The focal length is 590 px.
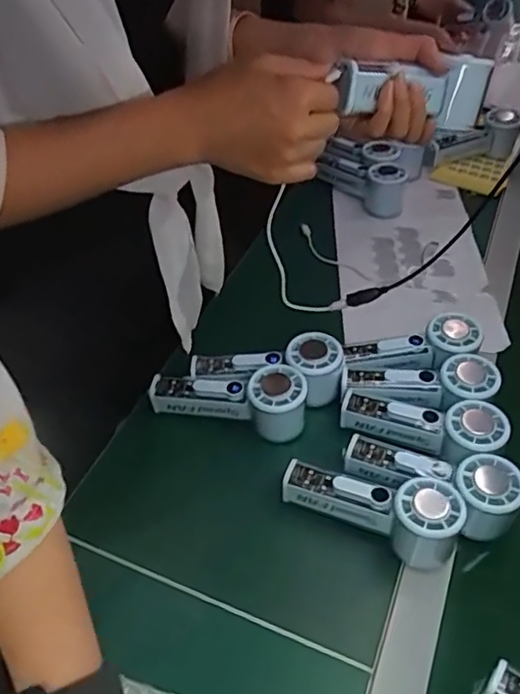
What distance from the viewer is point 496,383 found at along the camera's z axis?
0.57m

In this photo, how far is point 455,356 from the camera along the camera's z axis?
1.967 ft

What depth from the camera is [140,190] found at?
18.46 inches

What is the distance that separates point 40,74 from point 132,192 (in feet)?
0.34

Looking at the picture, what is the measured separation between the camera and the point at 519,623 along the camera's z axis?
2.073 feet

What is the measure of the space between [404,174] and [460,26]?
64.3cm

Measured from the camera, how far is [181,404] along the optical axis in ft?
1.95

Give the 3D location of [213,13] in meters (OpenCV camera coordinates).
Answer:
(-0.039, -0.279, 0.509)

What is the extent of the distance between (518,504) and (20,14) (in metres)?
0.50

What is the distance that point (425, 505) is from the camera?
0.48 m

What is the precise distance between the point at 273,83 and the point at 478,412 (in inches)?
13.36

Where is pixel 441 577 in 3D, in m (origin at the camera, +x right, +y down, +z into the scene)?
(0.155, 0.197, 0.498)

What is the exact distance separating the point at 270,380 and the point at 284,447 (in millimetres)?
71

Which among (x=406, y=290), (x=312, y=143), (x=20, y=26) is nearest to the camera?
(x=20, y=26)

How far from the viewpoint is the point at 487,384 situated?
0.57 meters

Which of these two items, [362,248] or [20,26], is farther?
[362,248]

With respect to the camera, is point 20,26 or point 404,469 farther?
point 404,469

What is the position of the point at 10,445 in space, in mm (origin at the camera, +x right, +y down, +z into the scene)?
(-140, 55, 334)

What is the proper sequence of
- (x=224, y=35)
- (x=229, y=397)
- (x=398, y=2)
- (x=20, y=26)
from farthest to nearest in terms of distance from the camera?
(x=398, y=2) → (x=229, y=397) → (x=224, y=35) → (x=20, y=26)

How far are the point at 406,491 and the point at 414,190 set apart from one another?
0.57 metres

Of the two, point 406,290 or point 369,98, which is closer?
point 369,98

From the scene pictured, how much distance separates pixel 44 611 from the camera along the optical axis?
1.053ft

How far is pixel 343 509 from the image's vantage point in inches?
20.02
